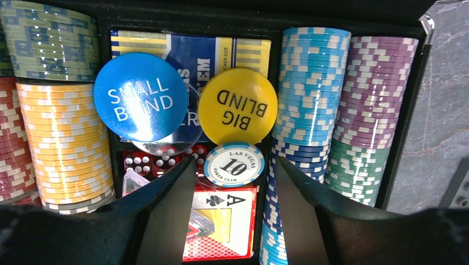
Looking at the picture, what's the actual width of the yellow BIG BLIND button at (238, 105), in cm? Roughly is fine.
About 5 centimeters.
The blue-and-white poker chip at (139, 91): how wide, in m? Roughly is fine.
About 0.05 meters.
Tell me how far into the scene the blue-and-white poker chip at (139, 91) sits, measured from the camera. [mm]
About 129 millimeters.
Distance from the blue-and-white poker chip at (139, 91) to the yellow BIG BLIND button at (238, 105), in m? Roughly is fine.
About 0.06 meters.
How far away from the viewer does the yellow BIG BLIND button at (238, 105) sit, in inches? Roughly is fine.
About 6 inches.
